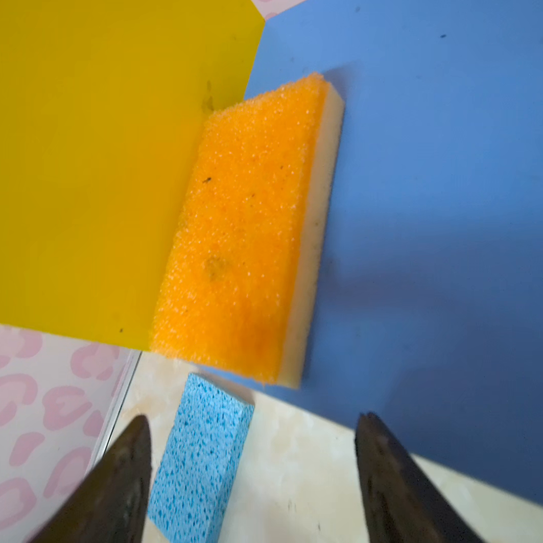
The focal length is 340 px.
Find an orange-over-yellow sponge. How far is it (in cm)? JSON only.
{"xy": [232, 320], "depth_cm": 12.7}
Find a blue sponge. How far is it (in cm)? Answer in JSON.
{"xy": [198, 467], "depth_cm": 29.0}
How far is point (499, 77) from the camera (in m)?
0.12
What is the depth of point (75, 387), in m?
0.45
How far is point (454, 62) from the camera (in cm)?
12.9
